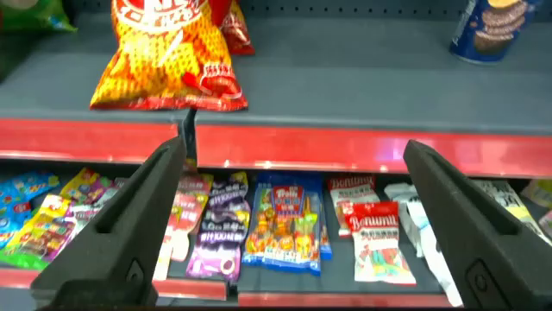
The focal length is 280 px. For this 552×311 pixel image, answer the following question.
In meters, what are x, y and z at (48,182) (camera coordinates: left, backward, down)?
(0.579, -0.722, 0.053)

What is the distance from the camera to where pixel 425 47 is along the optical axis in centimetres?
39.8

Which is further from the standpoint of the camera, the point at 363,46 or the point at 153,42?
the point at 363,46

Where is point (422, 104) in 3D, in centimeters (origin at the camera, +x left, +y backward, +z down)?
(-15.7, -30.1, -6.2)

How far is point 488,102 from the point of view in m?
0.305

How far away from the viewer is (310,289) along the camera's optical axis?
0.559 meters

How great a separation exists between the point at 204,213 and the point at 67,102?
0.406 metres

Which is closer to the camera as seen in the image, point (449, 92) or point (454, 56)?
point (449, 92)

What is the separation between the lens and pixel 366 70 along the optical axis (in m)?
0.352

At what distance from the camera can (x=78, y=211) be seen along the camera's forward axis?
2.089 ft

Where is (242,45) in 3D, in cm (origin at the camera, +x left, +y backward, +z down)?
(4.3, -37.4, -15.4)

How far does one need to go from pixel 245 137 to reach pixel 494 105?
10.52 inches

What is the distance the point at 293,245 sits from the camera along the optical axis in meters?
0.586

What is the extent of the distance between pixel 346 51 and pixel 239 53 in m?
0.146

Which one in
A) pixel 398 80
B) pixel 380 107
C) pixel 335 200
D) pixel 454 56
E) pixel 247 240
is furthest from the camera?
pixel 335 200

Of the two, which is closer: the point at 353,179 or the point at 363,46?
the point at 363,46

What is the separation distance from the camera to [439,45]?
1.328 feet

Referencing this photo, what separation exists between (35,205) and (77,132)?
56.7cm

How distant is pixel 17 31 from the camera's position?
0.421 m

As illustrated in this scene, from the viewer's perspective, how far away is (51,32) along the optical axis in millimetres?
429

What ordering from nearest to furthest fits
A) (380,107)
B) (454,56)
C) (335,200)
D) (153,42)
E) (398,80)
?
1. (153,42)
2. (380,107)
3. (398,80)
4. (454,56)
5. (335,200)

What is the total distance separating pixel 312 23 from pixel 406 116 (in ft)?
0.841
